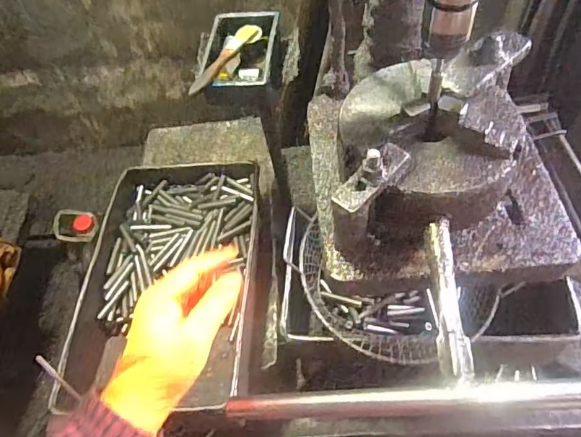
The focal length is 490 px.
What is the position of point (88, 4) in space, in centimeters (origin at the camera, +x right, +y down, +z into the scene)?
(-60.7, -64.5, 138.2)

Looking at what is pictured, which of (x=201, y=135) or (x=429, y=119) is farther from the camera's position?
(x=201, y=135)

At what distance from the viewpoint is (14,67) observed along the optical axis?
5.208ft

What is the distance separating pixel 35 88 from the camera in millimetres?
1678

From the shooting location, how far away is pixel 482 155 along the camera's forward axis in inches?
19.29

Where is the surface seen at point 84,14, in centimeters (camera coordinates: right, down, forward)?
(-62.6, -62.4, 140.4)

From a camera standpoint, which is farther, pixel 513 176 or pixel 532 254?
pixel 513 176

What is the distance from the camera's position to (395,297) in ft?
2.78

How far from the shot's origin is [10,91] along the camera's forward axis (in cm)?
168.4

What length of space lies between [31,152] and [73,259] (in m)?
0.80

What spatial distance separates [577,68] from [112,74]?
145.3 centimetres

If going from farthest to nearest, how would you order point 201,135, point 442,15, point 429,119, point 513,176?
point 201,135, point 513,176, point 429,119, point 442,15

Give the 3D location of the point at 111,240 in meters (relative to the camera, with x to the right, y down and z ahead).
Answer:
(-0.349, 0.036, 0.959)

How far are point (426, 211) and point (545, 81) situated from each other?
3.976ft

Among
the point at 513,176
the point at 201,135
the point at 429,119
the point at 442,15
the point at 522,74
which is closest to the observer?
the point at 442,15

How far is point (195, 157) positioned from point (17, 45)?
868 millimetres

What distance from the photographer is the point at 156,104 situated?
1768 millimetres

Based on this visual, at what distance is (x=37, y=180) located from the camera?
6.405 feet

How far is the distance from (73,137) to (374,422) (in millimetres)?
1565

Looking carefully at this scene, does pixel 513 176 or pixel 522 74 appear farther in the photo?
pixel 522 74

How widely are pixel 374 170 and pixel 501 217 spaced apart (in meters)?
0.18

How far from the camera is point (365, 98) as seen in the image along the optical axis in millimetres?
554

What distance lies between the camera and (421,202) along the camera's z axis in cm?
48.3
